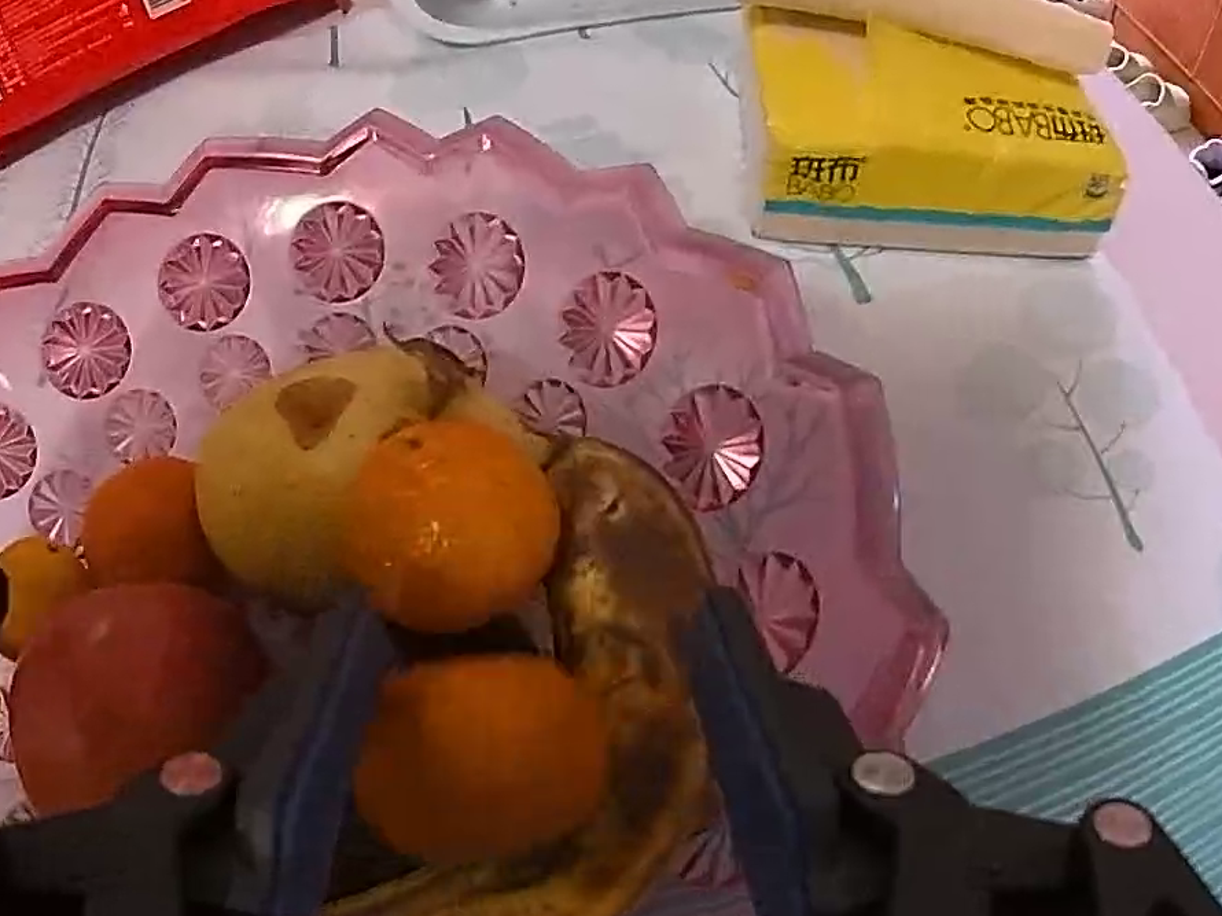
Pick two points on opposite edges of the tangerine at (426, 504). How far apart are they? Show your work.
Actual size ≈ 3.9 cm
Edges: (375, 447), (516, 604)
Size in the image = sqrt((516 - 375)^2 + (604 - 447)^2) = 211 px
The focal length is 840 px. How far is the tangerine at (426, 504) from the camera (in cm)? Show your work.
Depth = focal length * actual size / size in the image = 840 * 3.9 / 211 = 15.5 cm
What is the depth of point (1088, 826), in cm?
6.3
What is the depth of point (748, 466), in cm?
18.3
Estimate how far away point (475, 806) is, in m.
0.119
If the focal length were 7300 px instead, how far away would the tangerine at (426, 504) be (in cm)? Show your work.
Depth = focal length * actual size / size in the image = 7300 * 3.9 / 211 = 134.9 cm
